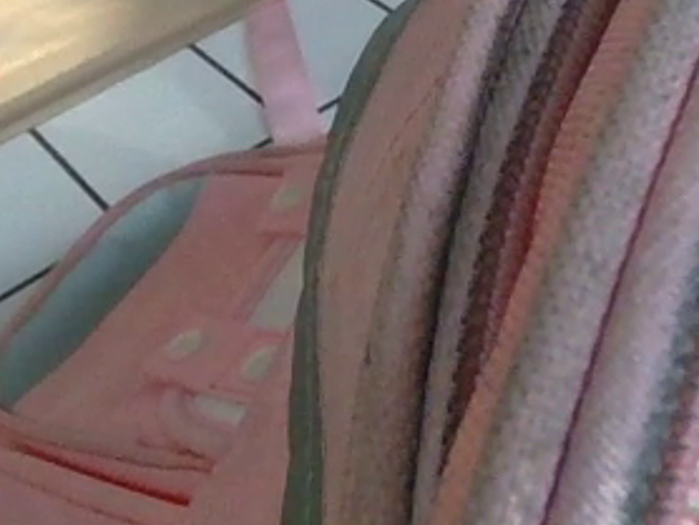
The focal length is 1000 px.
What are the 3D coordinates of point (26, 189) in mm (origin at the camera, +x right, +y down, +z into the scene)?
(-158, -36, 496)

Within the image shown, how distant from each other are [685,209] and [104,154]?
1.575 ft

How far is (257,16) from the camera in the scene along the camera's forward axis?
1.884 ft

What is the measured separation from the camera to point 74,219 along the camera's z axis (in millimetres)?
476

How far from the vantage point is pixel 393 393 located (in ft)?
0.202

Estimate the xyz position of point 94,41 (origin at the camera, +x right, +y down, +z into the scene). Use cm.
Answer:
(-14.2, -12.4, 55.9)

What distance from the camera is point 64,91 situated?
0.546 meters

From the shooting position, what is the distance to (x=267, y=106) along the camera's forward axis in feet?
1.702

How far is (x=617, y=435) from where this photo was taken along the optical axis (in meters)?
0.051

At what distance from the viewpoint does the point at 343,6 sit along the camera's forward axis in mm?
575

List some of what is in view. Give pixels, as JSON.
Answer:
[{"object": "panel", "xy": [106, 405]}]

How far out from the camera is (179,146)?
503 millimetres
